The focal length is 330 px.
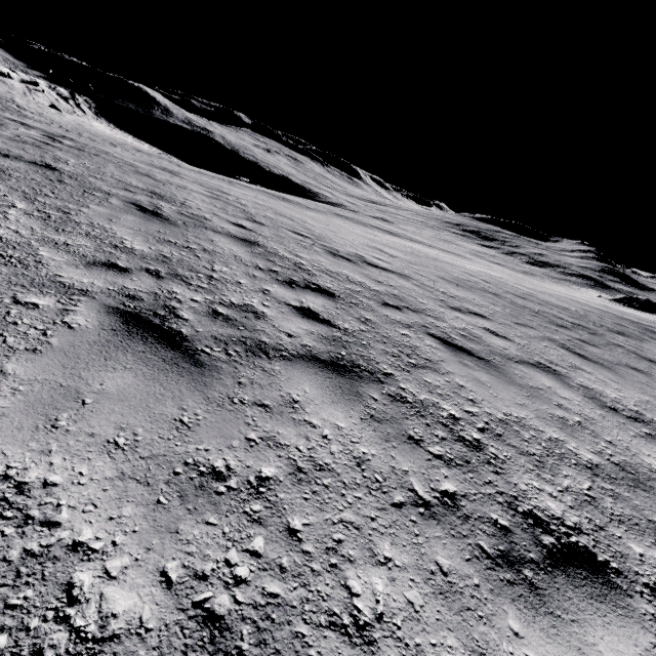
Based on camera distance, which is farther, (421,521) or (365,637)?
(421,521)

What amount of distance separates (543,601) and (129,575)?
215 cm

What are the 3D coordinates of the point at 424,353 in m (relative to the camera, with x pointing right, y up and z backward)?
(1.30, -0.34, -4.40)

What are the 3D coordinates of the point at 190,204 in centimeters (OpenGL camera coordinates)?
(-317, 284, -755)

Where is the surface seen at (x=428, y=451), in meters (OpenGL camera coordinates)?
(0.82, -1.00, -2.65)

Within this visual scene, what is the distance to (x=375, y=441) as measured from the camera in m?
2.55

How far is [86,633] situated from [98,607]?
0.26 feet

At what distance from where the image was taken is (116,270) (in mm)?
3588

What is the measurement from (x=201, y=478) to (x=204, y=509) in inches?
7.3

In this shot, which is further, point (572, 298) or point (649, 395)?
point (572, 298)

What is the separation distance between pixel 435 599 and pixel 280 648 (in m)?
0.82

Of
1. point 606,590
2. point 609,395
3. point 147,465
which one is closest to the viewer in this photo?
point 147,465

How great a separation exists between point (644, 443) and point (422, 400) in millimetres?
3234

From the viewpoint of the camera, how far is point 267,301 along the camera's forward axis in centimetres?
418

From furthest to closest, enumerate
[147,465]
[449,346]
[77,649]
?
[449,346]
[147,465]
[77,649]

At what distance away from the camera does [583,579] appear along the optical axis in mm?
2055

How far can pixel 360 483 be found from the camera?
2143mm

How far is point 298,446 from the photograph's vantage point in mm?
2244

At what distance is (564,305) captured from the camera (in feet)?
46.6

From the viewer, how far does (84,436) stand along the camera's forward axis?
1.80 metres

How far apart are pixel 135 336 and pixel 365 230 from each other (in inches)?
1715

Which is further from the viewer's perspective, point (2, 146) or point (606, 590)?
point (2, 146)

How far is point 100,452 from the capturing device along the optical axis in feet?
5.74
